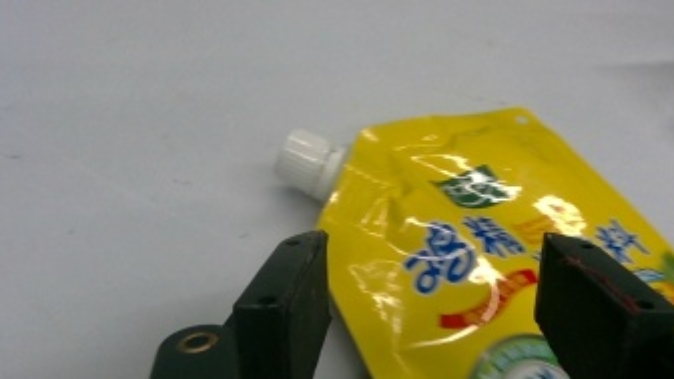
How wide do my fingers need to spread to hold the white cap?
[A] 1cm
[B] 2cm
B
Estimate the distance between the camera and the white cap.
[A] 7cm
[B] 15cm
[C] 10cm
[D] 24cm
B
